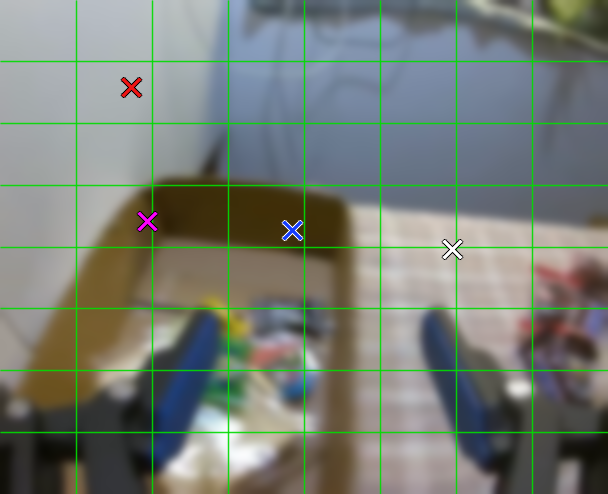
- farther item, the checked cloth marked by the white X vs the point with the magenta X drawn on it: checked cloth marked by the white X
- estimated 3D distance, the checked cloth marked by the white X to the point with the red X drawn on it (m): 0.371
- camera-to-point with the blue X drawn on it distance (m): 0.317
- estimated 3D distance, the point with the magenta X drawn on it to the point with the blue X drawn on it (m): 0.123
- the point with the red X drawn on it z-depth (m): 0.354
